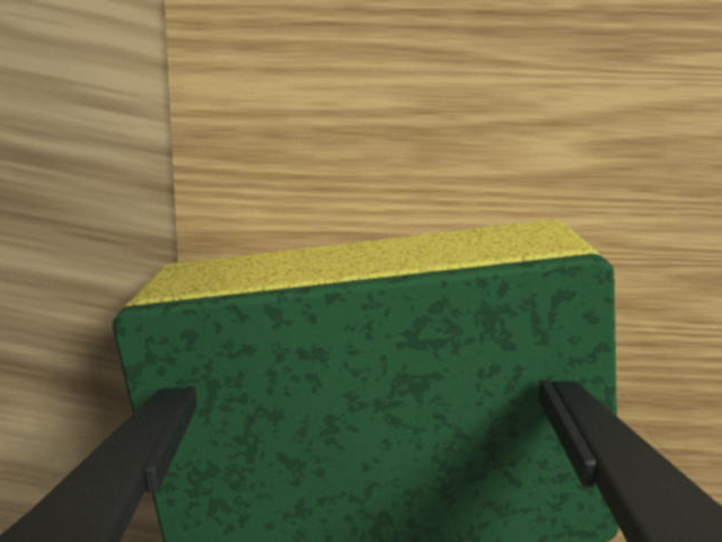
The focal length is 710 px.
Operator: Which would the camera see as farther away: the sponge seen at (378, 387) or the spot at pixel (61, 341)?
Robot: The spot at pixel (61, 341)
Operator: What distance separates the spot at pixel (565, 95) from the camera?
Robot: 17.2 centimeters
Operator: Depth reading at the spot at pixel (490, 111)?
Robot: 17.3 centimeters
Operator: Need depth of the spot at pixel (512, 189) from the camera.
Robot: 17.8 centimeters
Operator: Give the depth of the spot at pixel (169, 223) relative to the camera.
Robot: 18.3 centimeters
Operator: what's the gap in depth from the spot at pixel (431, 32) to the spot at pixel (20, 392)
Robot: 3.0 centimeters
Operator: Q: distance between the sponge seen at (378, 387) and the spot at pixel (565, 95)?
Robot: 8.3 centimeters
